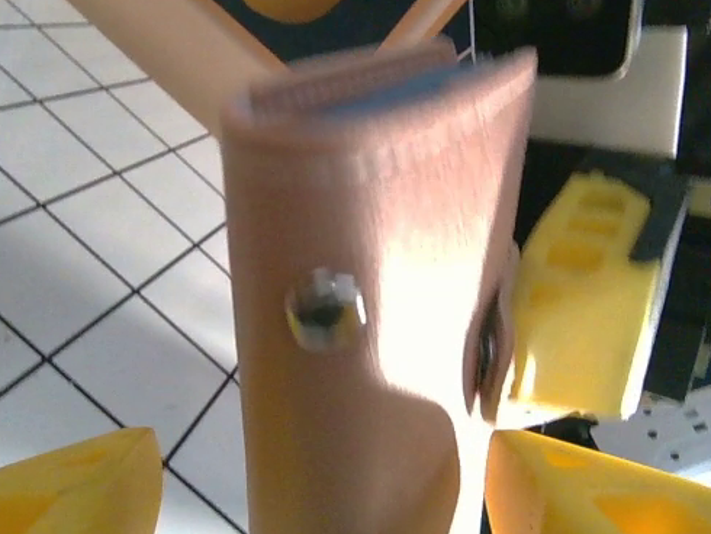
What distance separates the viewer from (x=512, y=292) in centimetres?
11.3

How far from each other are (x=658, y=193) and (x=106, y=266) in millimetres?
401

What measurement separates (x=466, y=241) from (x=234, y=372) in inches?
15.92

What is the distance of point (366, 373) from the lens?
58 mm

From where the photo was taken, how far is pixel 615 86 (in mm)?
159

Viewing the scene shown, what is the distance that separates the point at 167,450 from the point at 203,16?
1.789ft

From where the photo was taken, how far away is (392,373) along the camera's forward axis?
62 millimetres

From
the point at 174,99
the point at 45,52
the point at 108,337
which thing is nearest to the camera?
the point at 108,337

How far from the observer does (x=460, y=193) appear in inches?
2.71

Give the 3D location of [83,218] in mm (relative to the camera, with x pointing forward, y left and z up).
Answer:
(450, 221, 39)

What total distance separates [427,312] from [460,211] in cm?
1.3

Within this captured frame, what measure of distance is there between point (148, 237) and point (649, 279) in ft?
1.46

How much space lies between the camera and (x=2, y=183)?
415 millimetres

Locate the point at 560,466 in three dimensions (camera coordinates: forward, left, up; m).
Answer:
(0.080, -0.027, -0.027)

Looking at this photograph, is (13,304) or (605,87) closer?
(605,87)

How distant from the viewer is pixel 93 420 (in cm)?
34.6

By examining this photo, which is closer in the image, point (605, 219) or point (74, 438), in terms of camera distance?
point (605, 219)

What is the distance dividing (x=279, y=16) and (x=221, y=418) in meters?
0.49

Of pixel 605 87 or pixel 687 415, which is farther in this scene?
pixel 687 415

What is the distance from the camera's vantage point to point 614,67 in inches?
6.08

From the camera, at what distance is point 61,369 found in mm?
353

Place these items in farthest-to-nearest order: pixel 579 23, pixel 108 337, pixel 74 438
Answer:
pixel 108 337, pixel 74 438, pixel 579 23

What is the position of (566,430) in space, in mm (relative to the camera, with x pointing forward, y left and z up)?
(435, -154, -119)
